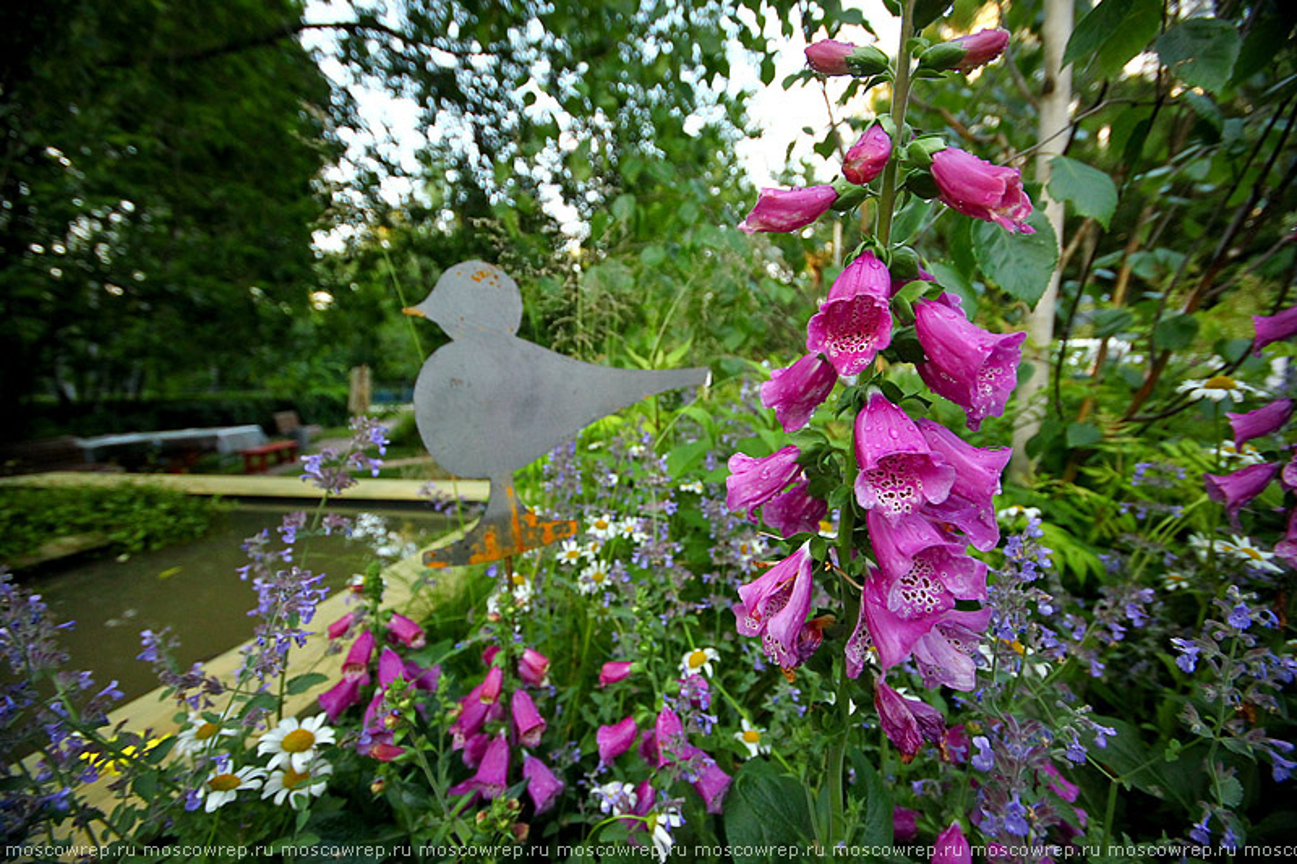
Could you estimate how far the white daisy flower seen at [1218, 389] is from the camera? Reply in plain English. The distance from the camera to the white daisy flower seen at [1218, 389] comes out to 45.9 cm.
Which of the magenta bell-shaped flower seen at [967, 359] or point [522, 396] is the shorter distance from the camera? Reply in plain English. Checking the magenta bell-shaped flower seen at [967, 359] against point [522, 396], the one with less depth is the magenta bell-shaped flower seen at [967, 359].
Where along the depth axis is point [892, 500], counting from the camera? Reply in plain English. The estimated depth of point [892, 500] from the camera is 22.3 cm.
Along the viewing direction, how far away is point [928, 482]? Reply in plain English. The estimated depth of point [928, 482] from the camera is 22.1 cm.
